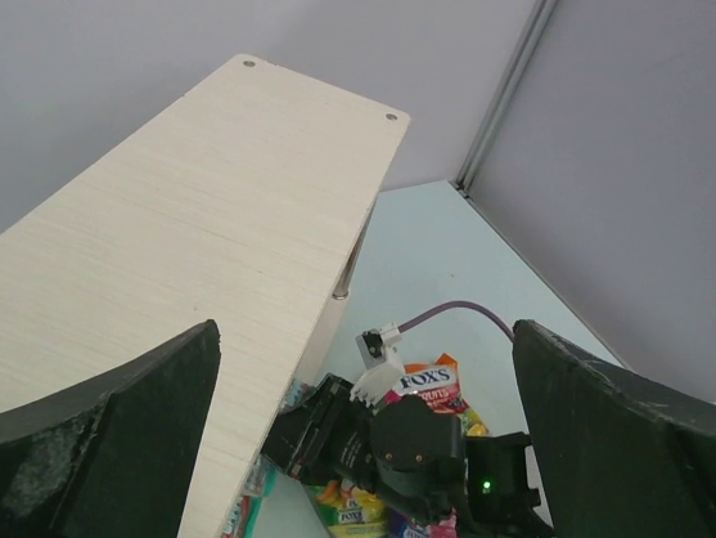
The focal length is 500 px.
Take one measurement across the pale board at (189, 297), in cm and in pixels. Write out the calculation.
Actual size ≈ 19.6 cm
Endpoints: (22, 219), (302, 351)
Size in pixels = √((302 - 22)² + (351 - 219)²) = 310 px
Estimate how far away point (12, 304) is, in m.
0.27
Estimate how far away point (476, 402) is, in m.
0.72
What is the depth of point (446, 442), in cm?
36.2
